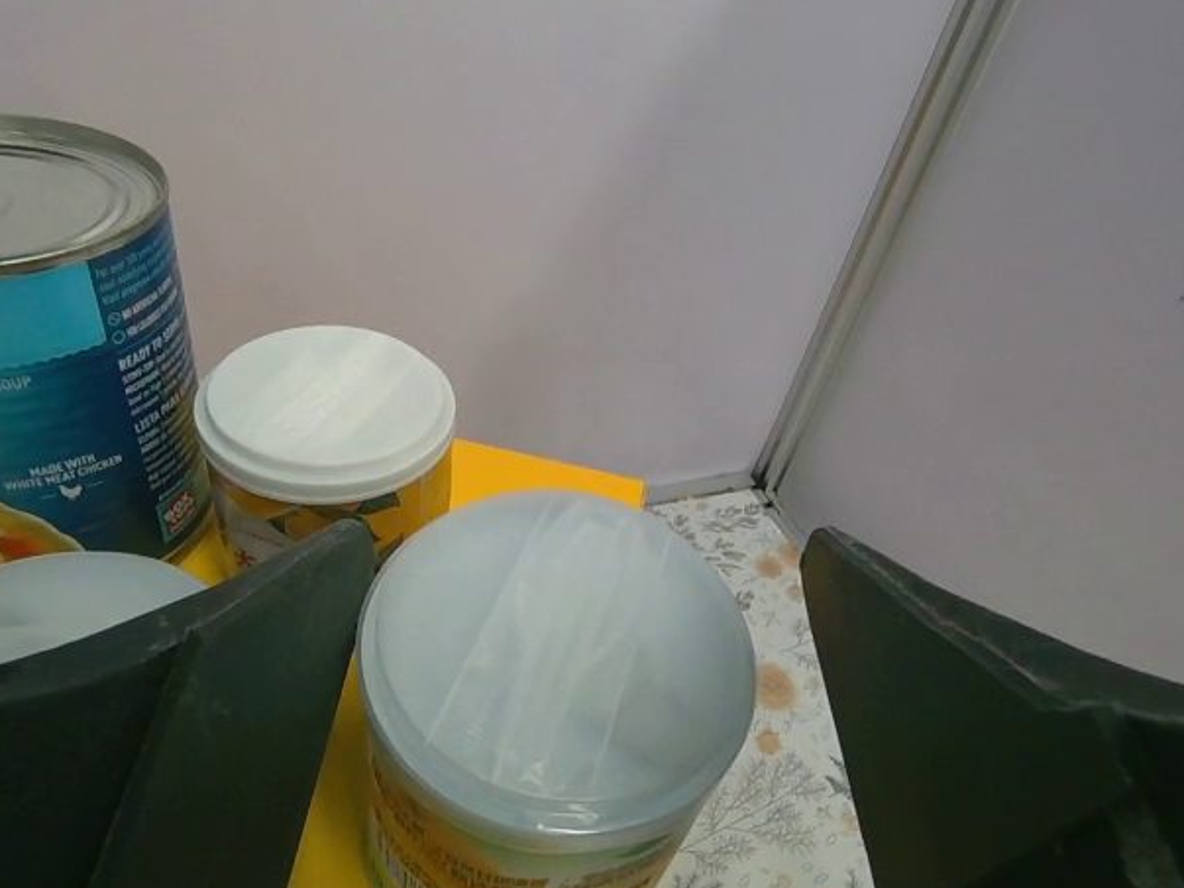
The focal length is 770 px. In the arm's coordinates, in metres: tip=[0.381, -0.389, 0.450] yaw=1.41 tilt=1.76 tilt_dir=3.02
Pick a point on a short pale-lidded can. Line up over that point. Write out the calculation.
Short pale-lidded can: pixel (556, 694)
Where the gripper would land: (573, 559)
Gap right in the picture: about -0.001 m
Gap up in the picture: about -0.030 m
Picture right, in the arm's axes = (cos(yaw), sin(yaw)) = (cos(1.41), sin(1.41)) = (0.160, 0.987)
Picture up, in the arm's axes = (-sin(yaw), cos(yaw)) = (-0.987, 0.160)
Move = gap right * picture right + gap up * picture up = -0.001 * (0.160, 0.987) + (-0.030) * (-0.987, 0.160) = (0.029, -0.006) m
New position = tip + move = (0.381, -0.389) + (0.029, -0.006) = (0.410, -0.395) m
Distance to move = sqrt(0.029^2 + (-0.006)^2) = 0.030 m
Lined up already (within 0.02 m)? 0.030 >= 0.02, so no
